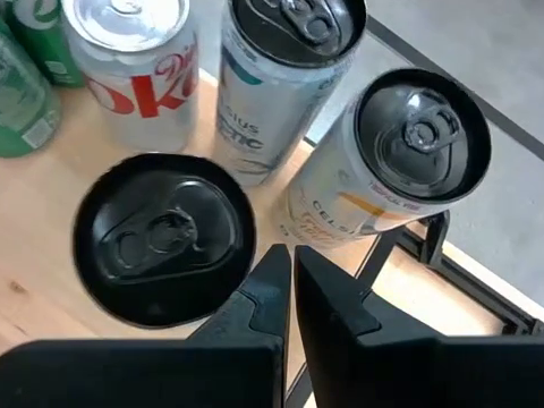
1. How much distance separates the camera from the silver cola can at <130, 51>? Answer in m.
0.159 m
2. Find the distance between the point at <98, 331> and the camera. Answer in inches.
9.4 in
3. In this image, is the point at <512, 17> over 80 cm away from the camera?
yes
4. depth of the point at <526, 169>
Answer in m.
1.529 m
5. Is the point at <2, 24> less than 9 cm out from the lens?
no
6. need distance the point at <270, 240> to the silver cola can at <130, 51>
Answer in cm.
16.1 cm
